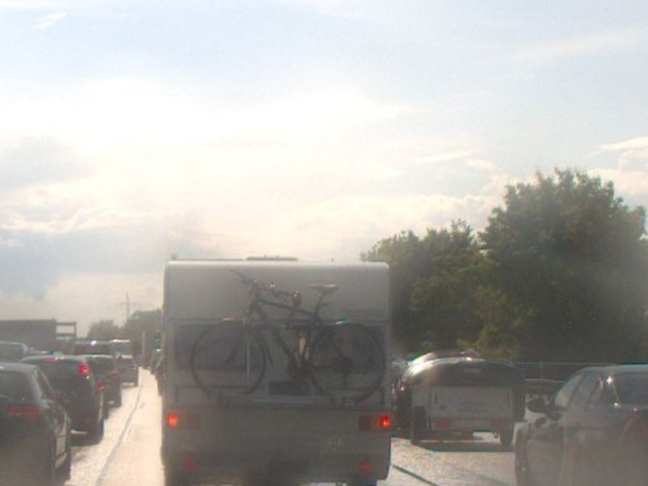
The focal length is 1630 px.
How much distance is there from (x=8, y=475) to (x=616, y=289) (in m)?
53.8

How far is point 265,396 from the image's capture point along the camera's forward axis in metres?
14.7

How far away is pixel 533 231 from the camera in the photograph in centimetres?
7095

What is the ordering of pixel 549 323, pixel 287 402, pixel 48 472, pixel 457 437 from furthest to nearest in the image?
pixel 549 323, pixel 457 437, pixel 48 472, pixel 287 402

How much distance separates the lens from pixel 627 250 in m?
69.3

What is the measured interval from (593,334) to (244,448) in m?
56.1

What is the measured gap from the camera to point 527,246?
70439 mm

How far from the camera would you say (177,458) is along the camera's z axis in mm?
15060

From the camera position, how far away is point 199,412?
15070 millimetres

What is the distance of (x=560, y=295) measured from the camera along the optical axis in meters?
69.1

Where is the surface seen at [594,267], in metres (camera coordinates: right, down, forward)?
(10.96, 1.03, 69.25)

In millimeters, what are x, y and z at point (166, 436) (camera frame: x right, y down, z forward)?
(-1465, 1719, 15187)

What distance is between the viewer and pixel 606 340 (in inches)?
2721

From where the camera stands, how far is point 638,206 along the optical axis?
71.7m

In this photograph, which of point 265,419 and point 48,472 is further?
point 48,472

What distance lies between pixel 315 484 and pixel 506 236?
184ft

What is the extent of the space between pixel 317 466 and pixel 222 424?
973 millimetres

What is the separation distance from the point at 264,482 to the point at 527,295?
5822 centimetres

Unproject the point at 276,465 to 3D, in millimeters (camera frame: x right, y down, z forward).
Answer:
(-439, 1974, 15194)

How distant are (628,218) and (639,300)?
3.32 m

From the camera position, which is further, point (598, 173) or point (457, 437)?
point (598, 173)

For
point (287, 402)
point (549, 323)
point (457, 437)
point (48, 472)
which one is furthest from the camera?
point (549, 323)
